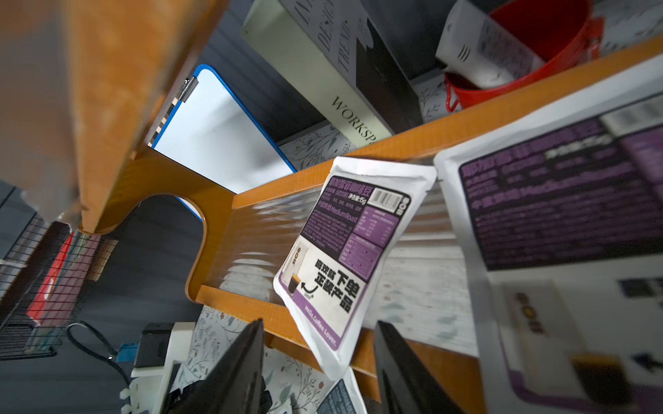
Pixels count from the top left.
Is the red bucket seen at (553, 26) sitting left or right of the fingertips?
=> right
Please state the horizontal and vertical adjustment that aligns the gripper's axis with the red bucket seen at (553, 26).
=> right 19.6 cm and up 12.5 cm
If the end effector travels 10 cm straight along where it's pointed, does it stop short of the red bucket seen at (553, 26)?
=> yep
